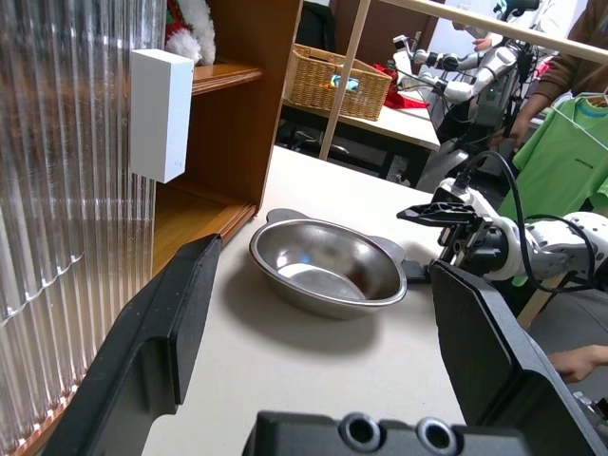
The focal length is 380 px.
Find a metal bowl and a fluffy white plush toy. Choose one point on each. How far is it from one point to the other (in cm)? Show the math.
Metal bowl: at (334, 271), depth ≈ 39.6 cm
Fluffy white plush toy: at (191, 33), depth ≈ 26.7 cm
Difference in the image plane ≈ 21.7 cm
Depth difference = 39.6 − 26.7 = 12.9 cm
Straight-line distance = √(difference in the image plane² + depth difference²) = √(21.7² + 12.9²) = 25.2 cm
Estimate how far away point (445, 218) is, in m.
0.376
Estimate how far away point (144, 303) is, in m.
0.073
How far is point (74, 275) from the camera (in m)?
0.165
